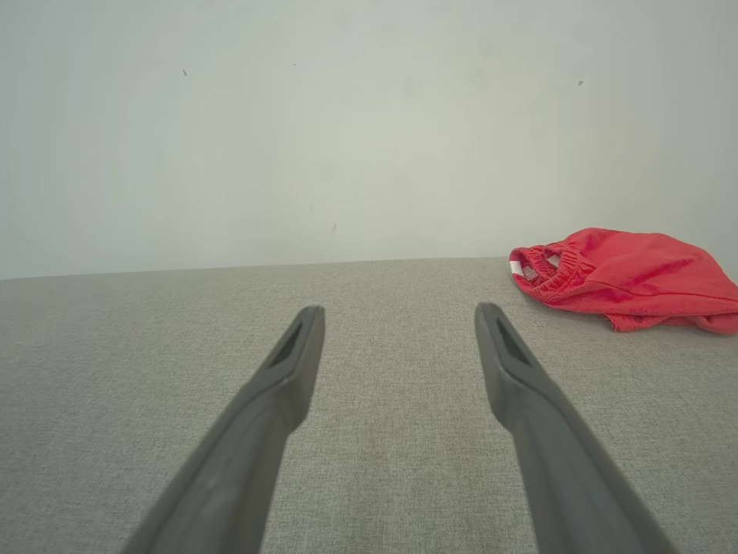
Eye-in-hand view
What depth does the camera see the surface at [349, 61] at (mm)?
563 millimetres from the camera.
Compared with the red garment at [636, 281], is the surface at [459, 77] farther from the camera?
yes
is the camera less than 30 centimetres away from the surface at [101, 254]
no
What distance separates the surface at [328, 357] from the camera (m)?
That's 0.296 metres.
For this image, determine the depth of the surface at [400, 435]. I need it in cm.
Looks like 22.4 centimetres.
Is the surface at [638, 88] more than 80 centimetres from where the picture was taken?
no
